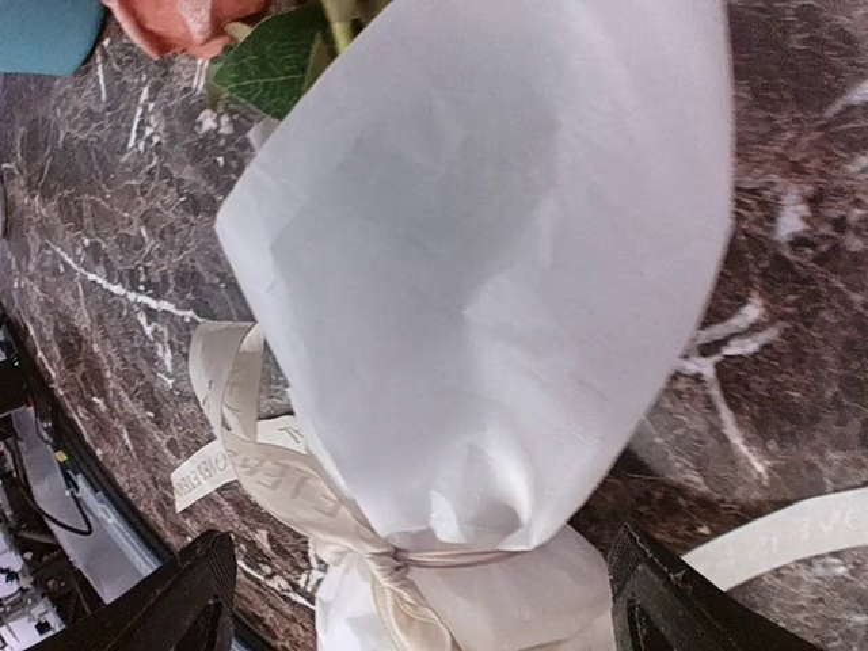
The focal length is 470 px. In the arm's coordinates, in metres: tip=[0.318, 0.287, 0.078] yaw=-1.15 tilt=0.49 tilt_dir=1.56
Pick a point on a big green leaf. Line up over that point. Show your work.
Big green leaf: at (266, 71)
Going straight down, the gripper lands at: (453, 519)
Error right in the picture ≈ -0.037 m
Error up in the picture ≈ 0.105 m
Picture right, in the arm's axes = (cos(yaw), sin(yaw)) = (cos(-1.15), sin(-1.15)) = (0.408, -0.913)
Picture up, in the arm's axes = (-sin(yaw), cos(yaw)) = (0.913, 0.408)
Move = error right * picture right + error up * picture up = -0.037 * (0.408, -0.913) + 0.105 * (0.913, 0.408) = (0.081, 0.077) m
New position = tip + move = (0.318, 0.287) + (0.081, 0.077) = (0.399, 0.364) m
Length of the move = sqrt(0.081^2 + 0.077^2) = 0.112 m
Lined up before moving (within 0.02 m)? 0.112 >= 0.02, so no
